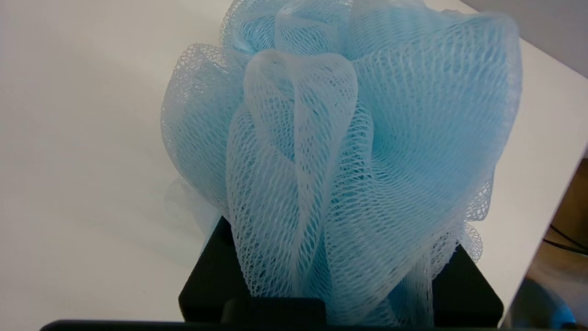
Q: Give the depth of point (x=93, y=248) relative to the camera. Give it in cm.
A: Along the camera's viewing axis, point (x=93, y=248) is 22 cm out.
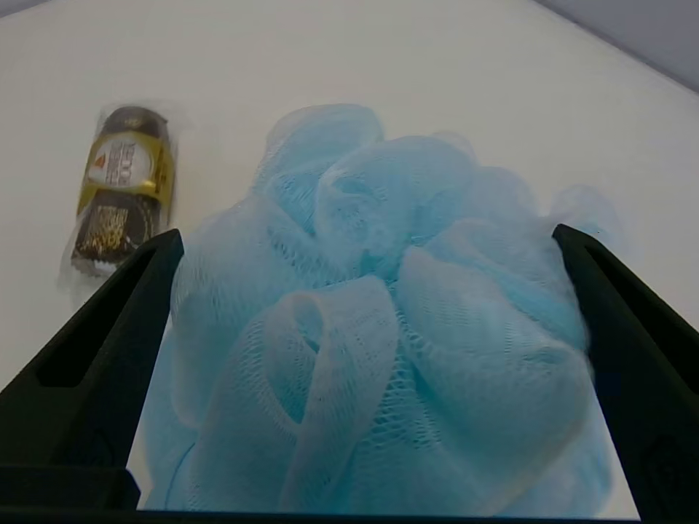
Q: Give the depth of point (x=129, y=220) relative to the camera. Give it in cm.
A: Along the camera's viewing axis, point (x=129, y=220) is 23 cm out.
